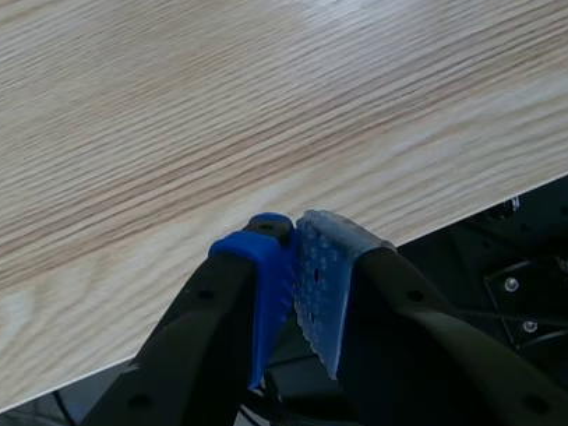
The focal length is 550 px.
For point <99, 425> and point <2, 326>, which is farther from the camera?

point <2, 326>

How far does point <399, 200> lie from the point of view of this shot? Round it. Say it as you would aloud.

eighteen centimetres

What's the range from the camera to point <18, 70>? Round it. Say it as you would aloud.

eighteen centimetres

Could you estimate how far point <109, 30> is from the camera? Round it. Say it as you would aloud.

eighteen centimetres

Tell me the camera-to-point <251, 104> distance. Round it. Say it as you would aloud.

eighteen centimetres

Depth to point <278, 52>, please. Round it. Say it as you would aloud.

eighteen centimetres

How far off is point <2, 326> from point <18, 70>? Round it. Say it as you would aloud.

nine centimetres

